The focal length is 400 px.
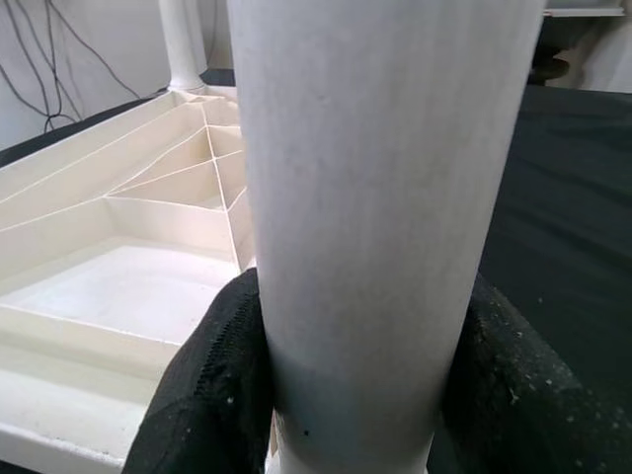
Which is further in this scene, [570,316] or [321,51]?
[570,316]

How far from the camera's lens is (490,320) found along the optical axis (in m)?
0.066

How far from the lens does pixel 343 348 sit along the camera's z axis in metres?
0.060

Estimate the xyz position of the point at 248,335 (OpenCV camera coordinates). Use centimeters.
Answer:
(-1.2, 1.7, 6.8)

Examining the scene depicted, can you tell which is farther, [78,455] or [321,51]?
[78,455]

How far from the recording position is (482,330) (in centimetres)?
6.5

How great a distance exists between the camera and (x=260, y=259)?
0.203ft

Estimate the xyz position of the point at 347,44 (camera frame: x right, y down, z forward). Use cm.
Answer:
(0.4, -2.3, 4.9)

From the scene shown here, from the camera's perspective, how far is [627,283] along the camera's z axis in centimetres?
25.2

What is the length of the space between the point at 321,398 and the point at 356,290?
2.2cm

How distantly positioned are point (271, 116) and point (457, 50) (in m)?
0.025

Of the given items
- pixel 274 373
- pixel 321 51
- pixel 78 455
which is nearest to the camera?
pixel 321 51

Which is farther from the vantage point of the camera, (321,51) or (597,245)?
(597,245)

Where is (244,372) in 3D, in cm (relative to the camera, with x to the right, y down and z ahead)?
(-1.2, 2.3, 6.4)

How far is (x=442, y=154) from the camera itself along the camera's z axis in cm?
5.2

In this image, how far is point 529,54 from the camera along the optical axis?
0.053 meters

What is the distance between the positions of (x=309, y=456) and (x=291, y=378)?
0.019 m

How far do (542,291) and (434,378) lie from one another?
0.217m

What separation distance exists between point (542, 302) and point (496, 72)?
227 mm

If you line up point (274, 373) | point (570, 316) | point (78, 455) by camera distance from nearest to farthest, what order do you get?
point (274, 373) < point (78, 455) < point (570, 316)

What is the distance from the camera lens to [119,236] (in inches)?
10.63

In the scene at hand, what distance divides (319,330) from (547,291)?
0.237 meters

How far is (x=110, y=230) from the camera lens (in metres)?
0.268
